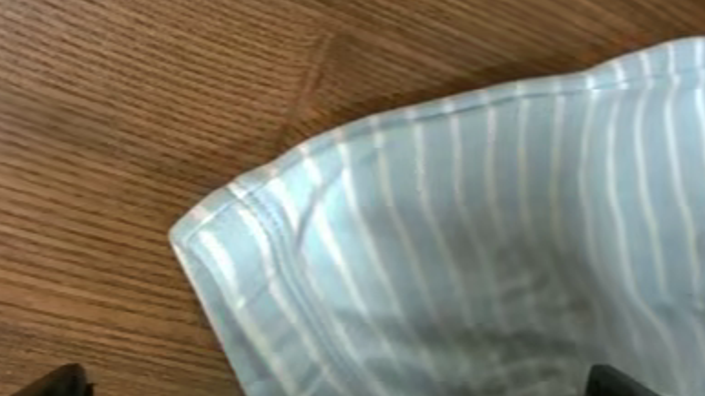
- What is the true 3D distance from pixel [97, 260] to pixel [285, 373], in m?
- 0.062 m
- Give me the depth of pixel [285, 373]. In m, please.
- 0.173 m
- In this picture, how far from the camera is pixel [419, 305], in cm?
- 18.0 cm
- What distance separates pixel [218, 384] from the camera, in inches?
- 6.7 in
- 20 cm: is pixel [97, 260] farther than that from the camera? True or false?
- false
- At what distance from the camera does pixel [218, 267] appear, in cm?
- 15.3 cm
